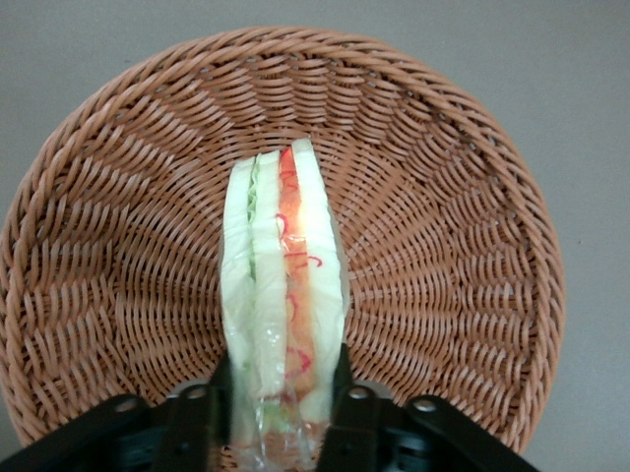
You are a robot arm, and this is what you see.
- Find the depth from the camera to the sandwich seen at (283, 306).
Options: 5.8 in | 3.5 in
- 5.8 in
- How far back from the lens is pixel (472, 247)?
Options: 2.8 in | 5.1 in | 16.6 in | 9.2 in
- 9.2 in
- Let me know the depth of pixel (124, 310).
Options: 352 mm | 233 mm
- 233 mm
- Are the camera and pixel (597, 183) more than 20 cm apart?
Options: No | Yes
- Yes
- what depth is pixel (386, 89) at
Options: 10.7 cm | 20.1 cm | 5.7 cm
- 20.1 cm
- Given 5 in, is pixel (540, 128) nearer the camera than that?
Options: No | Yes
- No
